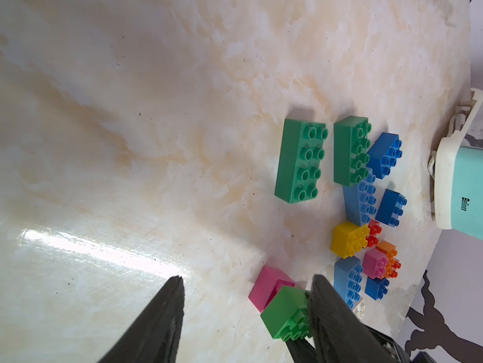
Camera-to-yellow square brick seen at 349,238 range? 26.8 centimeters
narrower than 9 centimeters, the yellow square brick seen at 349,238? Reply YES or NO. YES
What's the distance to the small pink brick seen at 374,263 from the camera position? 34.5 centimeters
